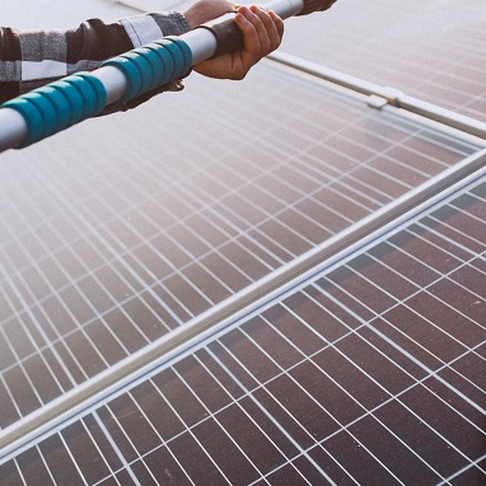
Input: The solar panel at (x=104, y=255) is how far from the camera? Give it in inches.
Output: 76.3 inches
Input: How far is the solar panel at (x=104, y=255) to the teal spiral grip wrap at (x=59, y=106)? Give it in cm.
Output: 53.1 centimetres
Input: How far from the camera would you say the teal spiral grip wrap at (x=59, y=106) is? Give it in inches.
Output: 56.9 inches
